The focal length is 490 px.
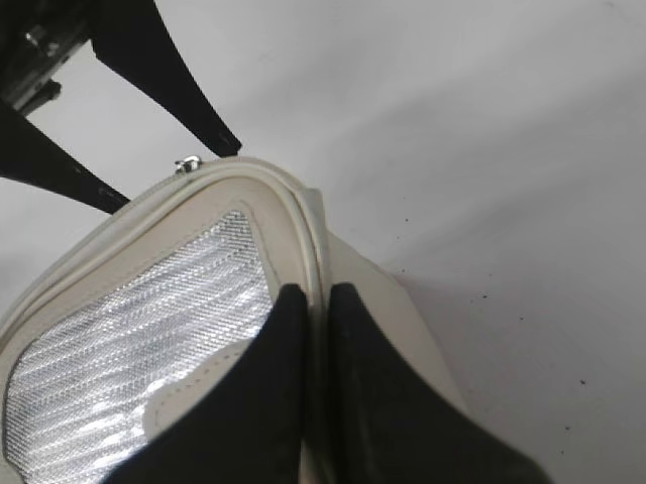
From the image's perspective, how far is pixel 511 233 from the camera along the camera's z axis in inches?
9.50

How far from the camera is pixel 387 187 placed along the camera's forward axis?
10.96 inches

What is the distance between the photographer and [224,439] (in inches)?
2.51

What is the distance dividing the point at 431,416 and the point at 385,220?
0.674ft

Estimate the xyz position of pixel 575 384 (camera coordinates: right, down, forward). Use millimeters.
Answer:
(104, 67, 208)

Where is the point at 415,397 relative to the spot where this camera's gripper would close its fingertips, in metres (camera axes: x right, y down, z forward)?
(0.015, 0.000, -0.047)

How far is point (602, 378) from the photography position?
0.672 feet

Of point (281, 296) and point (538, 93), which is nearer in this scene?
point (281, 296)

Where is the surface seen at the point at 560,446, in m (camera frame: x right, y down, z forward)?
(0.095, 0.090, 0.202)

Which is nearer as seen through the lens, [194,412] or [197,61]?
[194,412]

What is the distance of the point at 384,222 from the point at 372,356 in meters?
0.188

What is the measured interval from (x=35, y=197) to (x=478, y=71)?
13.86 inches

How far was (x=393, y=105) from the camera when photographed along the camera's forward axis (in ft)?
0.975

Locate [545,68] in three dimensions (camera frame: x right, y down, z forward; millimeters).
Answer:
(117, -83, 266)

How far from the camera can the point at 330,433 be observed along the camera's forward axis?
0.309ft

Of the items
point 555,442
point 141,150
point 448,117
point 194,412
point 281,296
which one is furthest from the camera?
point 141,150

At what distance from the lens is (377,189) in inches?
11.05

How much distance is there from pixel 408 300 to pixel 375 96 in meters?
0.131

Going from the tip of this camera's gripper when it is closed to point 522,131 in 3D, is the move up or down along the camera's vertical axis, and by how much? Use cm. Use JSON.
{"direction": "up", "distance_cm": 7.3}

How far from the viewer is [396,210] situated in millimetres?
271

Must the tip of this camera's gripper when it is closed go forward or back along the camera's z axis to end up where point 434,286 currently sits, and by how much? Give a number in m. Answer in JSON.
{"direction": "forward", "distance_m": 0.126}

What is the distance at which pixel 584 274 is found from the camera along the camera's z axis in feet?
0.727

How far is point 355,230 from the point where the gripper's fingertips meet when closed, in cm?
15.8

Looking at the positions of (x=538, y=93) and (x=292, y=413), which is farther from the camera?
(x=538, y=93)

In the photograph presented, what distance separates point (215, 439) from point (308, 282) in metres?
0.051

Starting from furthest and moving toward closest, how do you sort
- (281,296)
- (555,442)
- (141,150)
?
(141,150)
(555,442)
(281,296)

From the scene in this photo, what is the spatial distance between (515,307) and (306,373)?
159 mm
